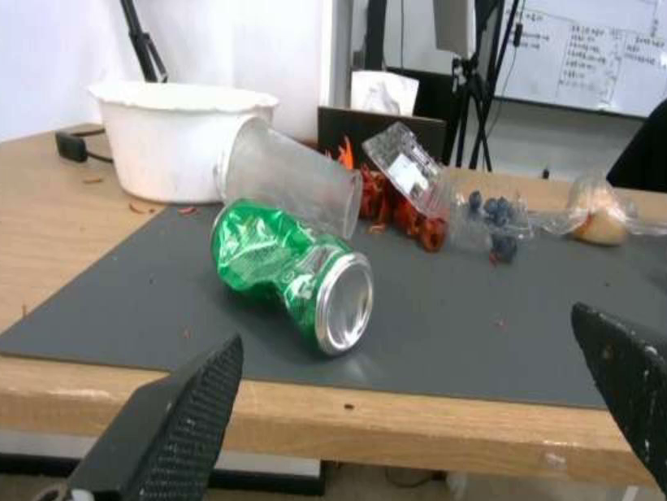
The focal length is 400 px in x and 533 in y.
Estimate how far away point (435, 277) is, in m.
0.393
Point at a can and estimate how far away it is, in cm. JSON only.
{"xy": [270, 257], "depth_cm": 30.8}
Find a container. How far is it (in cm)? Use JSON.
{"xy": [167, 128], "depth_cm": 43.1}
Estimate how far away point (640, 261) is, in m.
0.496
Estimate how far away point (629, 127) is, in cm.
269.0
